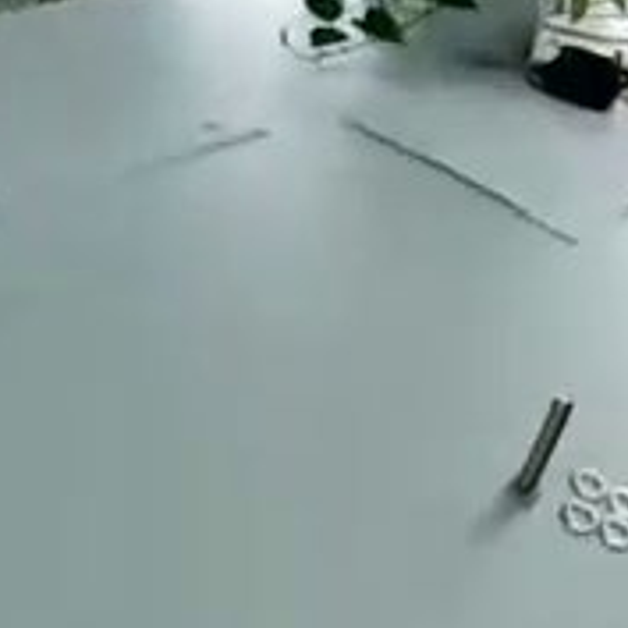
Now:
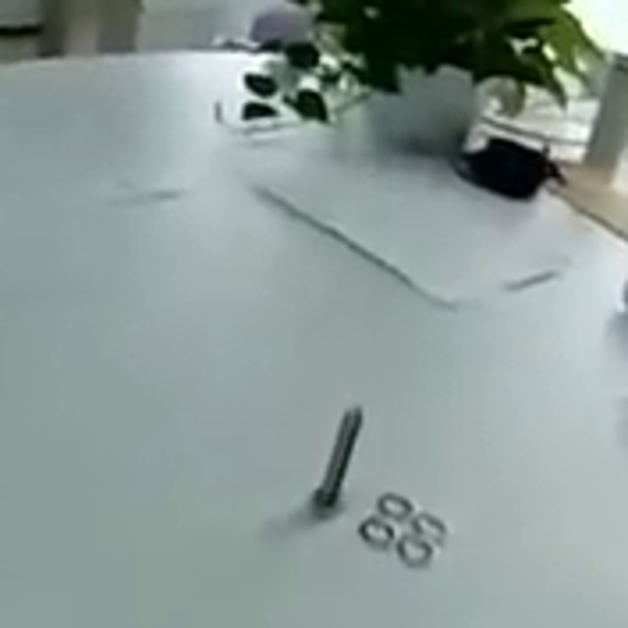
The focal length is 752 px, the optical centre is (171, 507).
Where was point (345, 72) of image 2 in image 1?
out of view
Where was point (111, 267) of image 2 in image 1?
[223, 228]
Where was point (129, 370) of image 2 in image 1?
[279, 351]
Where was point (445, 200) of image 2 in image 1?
[530, 118]
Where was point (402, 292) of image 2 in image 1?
[524, 229]
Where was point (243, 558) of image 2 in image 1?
[452, 564]
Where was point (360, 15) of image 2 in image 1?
out of view
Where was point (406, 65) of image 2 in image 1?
out of view
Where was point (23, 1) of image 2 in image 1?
out of view
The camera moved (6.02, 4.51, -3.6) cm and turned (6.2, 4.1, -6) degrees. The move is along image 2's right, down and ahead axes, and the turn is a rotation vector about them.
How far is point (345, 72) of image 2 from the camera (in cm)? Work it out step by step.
In image 1: out of view, so can't triangulate
Depth ~ 77.4 cm
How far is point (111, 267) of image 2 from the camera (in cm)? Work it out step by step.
In image 1: (223, 228)
Lens distortion: too large to triangulate
Depth ~ 52.5 cm
